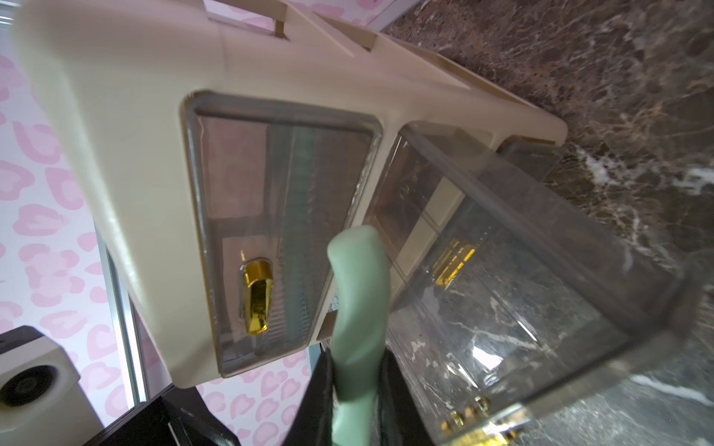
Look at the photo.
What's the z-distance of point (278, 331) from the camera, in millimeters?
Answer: 173
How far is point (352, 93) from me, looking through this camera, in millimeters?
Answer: 85
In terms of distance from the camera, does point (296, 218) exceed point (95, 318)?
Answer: no
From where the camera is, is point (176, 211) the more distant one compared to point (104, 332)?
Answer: no
